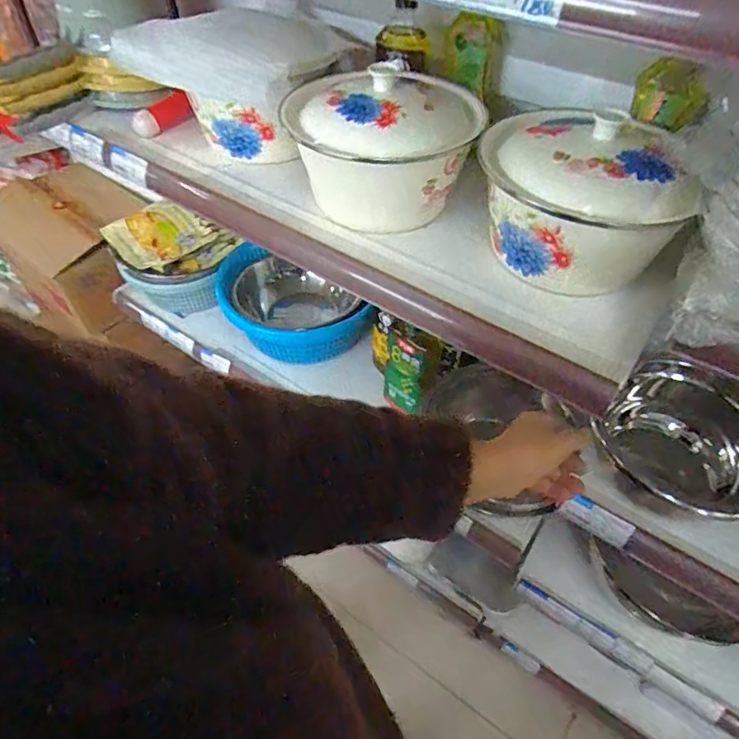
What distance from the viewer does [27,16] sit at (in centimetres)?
95.0

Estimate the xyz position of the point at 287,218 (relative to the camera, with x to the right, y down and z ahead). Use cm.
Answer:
(-9.6, -17.6, 60.4)

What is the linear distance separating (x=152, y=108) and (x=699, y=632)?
3.657 feet

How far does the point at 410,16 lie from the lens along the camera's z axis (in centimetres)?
67.5

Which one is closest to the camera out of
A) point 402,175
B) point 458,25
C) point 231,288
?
point 402,175

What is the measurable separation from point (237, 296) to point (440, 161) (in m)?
0.608

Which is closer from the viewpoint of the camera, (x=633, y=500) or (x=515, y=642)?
(x=633, y=500)

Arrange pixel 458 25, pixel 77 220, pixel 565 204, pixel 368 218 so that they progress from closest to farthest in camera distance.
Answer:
pixel 565 204
pixel 368 218
pixel 458 25
pixel 77 220

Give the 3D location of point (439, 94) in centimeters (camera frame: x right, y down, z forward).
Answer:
(7.8, -30.8, 57.6)

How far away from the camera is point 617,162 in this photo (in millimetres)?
479

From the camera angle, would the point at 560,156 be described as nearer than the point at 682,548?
Yes

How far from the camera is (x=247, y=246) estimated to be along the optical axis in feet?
3.420

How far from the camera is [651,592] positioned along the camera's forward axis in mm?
754

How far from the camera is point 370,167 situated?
519 mm

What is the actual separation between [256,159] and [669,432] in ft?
2.126

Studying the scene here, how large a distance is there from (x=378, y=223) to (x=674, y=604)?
0.675m

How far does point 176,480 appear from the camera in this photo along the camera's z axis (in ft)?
1.252

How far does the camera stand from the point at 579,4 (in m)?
0.300

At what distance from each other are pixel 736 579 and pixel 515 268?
0.410 metres

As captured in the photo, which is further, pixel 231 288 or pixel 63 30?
pixel 231 288

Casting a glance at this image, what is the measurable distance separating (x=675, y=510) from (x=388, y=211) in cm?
46.3

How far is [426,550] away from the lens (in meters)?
1.089

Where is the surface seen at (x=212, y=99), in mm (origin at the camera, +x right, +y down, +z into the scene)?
(-198, -340, 649)
